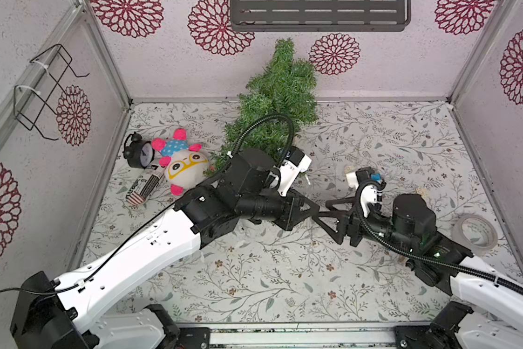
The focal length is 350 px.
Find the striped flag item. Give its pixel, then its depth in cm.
(139, 191), 96.6 cm
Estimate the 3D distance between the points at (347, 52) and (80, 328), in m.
1.003
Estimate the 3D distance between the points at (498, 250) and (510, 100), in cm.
42.7
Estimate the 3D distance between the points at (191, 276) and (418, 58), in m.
0.965
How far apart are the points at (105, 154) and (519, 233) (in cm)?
128.0
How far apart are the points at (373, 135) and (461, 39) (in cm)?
40.9
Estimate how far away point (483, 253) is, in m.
0.878
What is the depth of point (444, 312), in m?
0.690
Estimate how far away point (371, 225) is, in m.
0.670
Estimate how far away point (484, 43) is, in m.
1.075
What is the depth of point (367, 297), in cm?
82.5
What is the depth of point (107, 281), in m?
0.431
